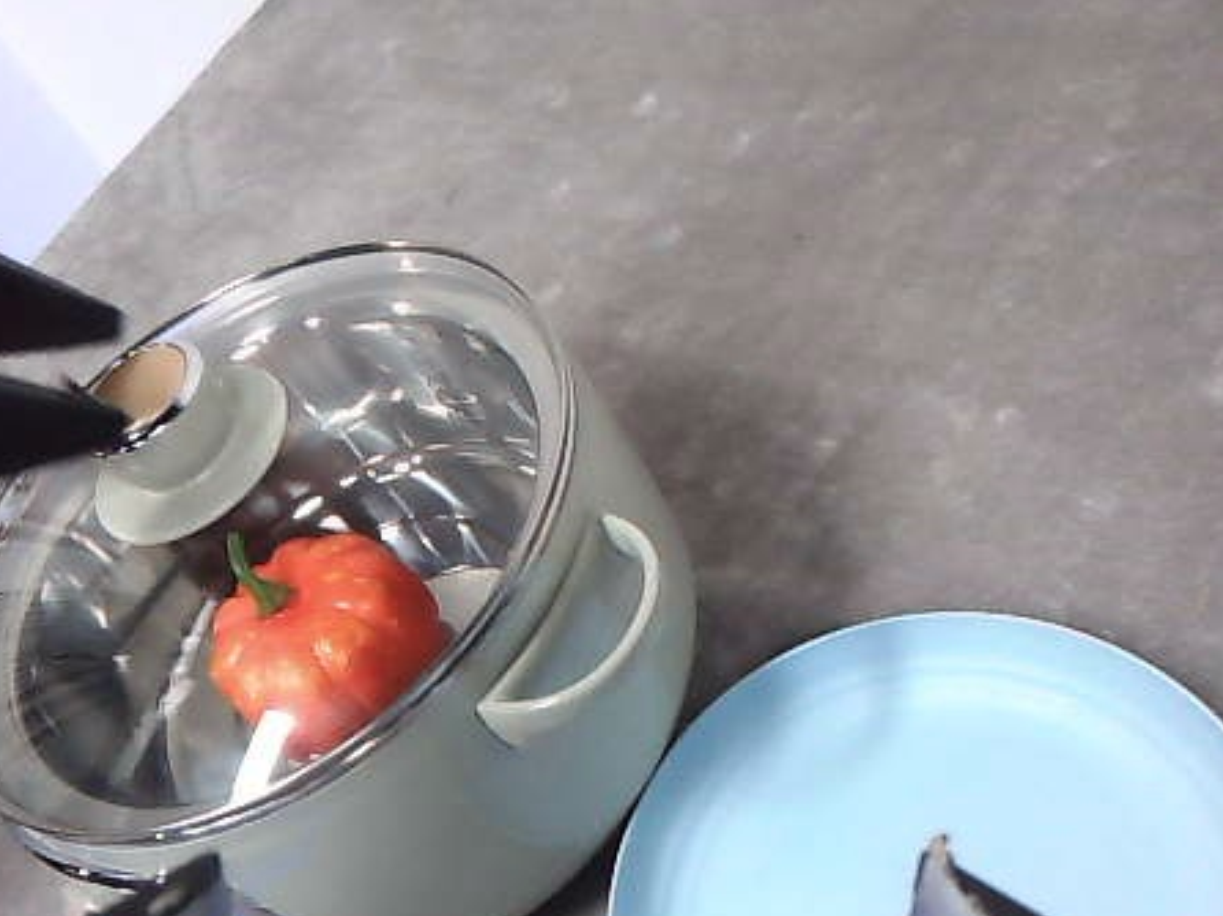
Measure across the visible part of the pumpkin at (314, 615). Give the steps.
Physical span ≈ 7.4 cm
Opposite edges: (231, 699), (384, 546)
Span in pixels = √((384 - 231)² + (699 - 546)²) = 216 px
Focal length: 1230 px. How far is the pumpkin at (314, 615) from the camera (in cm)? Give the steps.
Depth = focal length · physical span / span in pixels = 1230 · 7.4 / 216 = 42.1 cm
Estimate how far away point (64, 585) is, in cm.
45.3
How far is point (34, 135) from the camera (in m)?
1.51
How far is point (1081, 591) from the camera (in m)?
0.43
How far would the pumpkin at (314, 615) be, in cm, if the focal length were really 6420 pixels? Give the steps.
Depth = focal length · physical span / span in pixels = 6420 · 7.4 / 216 = 219.9 cm
